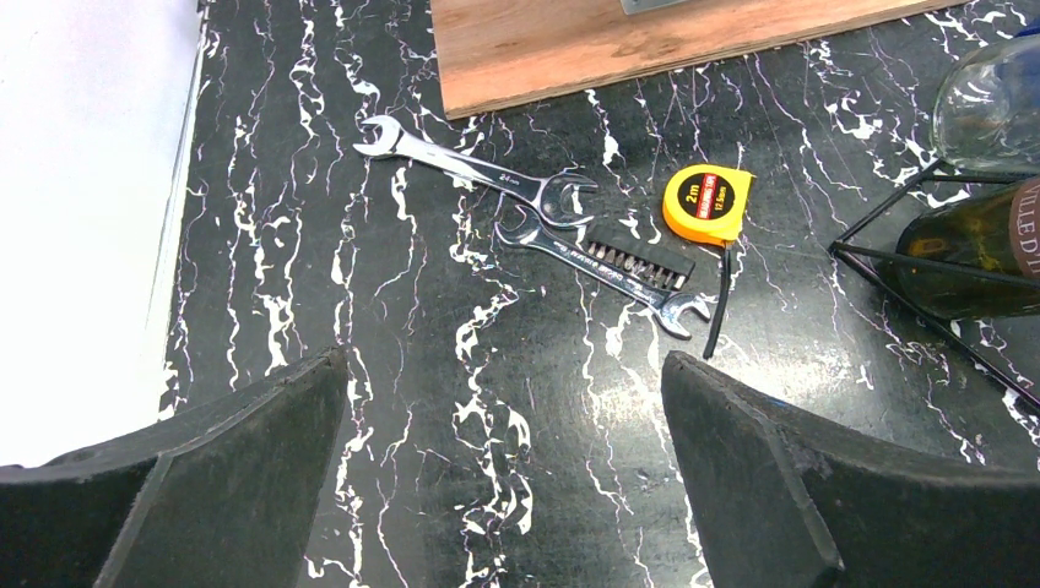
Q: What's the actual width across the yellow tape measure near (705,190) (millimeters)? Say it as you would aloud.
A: Fifty-five millimetres.
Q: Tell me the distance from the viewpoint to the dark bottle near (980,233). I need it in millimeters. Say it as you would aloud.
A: Two hundred eighty-eight millimetres.
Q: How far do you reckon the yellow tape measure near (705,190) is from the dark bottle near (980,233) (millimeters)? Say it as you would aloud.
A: One hundred fifty-six millimetres.
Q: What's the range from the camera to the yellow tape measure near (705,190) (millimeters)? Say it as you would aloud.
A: Three hundred eighty-one millimetres.
